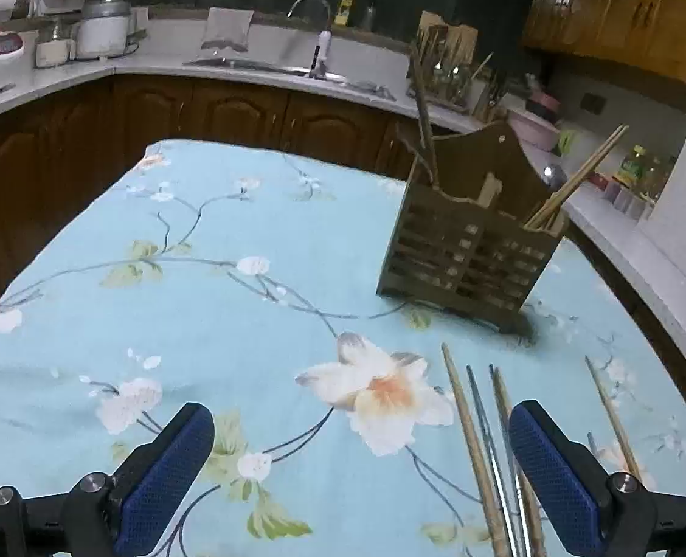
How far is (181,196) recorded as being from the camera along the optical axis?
0.424m

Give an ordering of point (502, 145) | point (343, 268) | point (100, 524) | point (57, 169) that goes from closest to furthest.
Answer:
point (100, 524) → point (502, 145) → point (343, 268) → point (57, 169)

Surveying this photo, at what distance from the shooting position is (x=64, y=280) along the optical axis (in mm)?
263

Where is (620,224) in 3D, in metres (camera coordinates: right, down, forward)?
(0.711, -0.152, 0.771)

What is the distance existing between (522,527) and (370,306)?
22.5 cm

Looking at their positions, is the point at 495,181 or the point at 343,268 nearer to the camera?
the point at 495,181

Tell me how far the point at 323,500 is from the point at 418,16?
200.8cm

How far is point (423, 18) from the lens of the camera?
1368 millimetres

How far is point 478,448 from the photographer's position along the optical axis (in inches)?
9.23

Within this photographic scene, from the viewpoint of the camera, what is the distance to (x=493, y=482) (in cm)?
21.3

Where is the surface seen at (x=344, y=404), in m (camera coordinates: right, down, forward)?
(0.001, 0.085, 0.245)

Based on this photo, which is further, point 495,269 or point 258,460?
point 495,269

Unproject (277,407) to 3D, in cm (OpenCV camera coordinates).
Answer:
(-4.3, 8.2, 23.0)

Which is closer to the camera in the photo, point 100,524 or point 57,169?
point 100,524

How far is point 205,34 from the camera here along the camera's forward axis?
1446 millimetres

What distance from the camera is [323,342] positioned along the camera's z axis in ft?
0.950

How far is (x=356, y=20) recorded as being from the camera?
4.940 ft

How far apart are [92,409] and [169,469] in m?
0.161

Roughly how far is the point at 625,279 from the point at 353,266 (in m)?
0.513

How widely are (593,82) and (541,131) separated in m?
0.425

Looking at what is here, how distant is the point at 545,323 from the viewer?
1.277ft

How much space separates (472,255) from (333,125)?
1064mm

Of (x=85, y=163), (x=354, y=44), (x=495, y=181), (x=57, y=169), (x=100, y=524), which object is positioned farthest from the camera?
(x=354, y=44)
